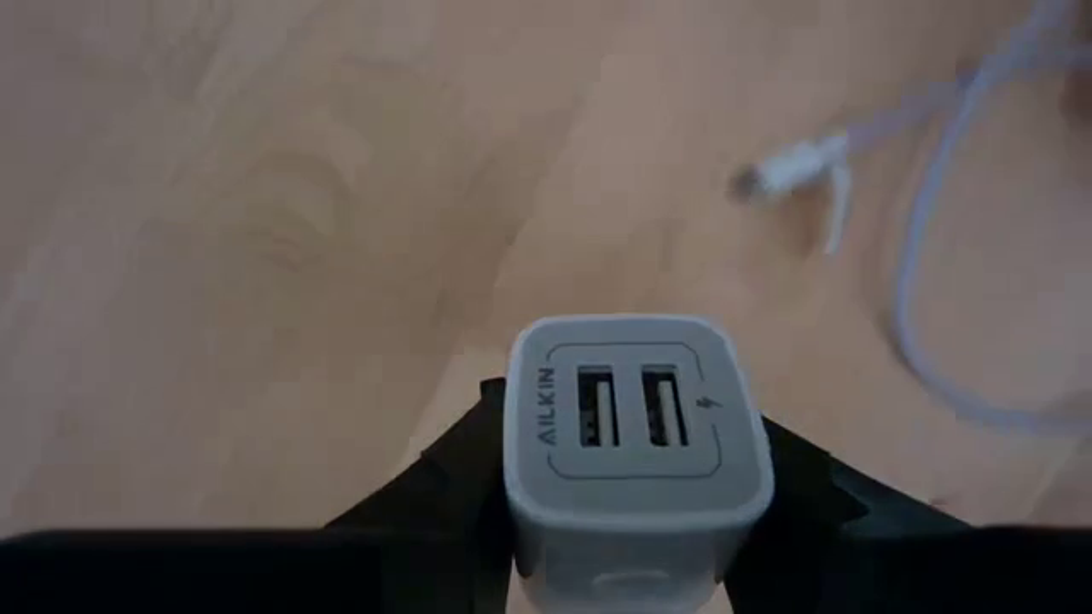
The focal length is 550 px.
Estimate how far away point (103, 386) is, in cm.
16.0
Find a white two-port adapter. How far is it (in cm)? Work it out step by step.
Pixel: (638, 471)
Endpoints: (504, 463), (770, 463)
Size in the image = 770 - 504 = 266 px
Real size: about 3.4 cm
Depth = focal length * real size / size in the image = 550 * 3.4 / 266 = 7.0 cm
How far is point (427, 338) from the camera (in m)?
0.173
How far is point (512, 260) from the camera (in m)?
0.173
